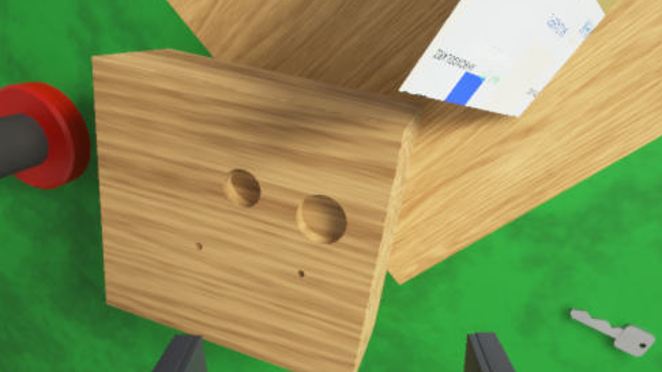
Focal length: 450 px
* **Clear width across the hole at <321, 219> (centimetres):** 3.1
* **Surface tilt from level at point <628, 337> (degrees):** 1
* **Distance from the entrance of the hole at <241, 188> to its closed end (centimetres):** 1.0
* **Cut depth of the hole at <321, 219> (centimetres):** 0.8
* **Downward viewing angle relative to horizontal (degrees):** 62
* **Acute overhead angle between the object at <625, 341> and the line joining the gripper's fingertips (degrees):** 21
